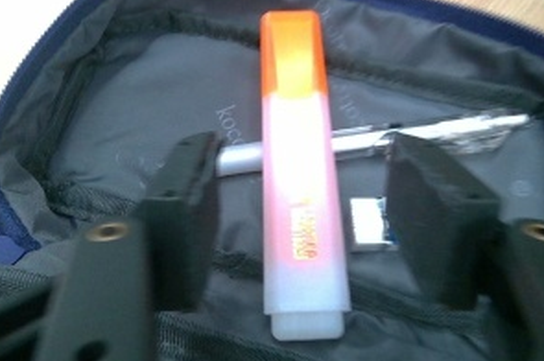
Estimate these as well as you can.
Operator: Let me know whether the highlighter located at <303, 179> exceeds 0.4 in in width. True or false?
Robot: true
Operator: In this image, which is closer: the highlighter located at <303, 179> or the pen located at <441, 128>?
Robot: the highlighter
